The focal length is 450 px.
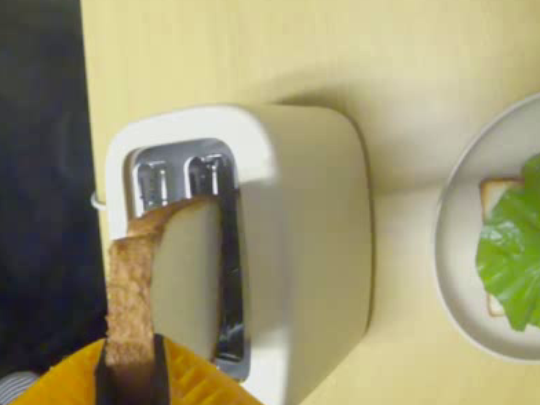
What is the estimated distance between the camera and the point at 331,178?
10.77 inches

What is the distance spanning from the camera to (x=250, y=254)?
0.225 meters

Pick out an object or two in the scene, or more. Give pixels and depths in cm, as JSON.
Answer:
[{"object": "toaster", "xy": [273, 239], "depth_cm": 22.0}, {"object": "plated bread", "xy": [495, 190], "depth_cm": 30.1}, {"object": "wooden table", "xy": [431, 4], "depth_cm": 30.8}]

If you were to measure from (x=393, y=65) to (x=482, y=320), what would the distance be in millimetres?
235

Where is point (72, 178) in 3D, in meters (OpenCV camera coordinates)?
(-0.339, -0.046, 0.726)

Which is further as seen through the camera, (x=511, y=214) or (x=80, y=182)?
(x=80, y=182)

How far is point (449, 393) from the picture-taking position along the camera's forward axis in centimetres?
34.9

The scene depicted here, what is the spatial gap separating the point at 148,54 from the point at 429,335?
41.8cm

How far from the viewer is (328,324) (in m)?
0.276

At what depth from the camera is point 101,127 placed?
0.499m

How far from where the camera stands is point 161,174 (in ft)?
0.818

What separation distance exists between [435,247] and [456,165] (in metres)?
0.066

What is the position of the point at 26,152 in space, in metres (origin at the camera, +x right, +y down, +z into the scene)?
(-0.385, -0.091, 0.642)

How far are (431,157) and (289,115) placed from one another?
141 millimetres

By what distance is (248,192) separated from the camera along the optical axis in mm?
221

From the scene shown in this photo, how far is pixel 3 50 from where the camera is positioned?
0.561 meters

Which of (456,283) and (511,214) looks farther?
(456,283)

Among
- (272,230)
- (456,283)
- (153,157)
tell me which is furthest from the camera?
(456,283)
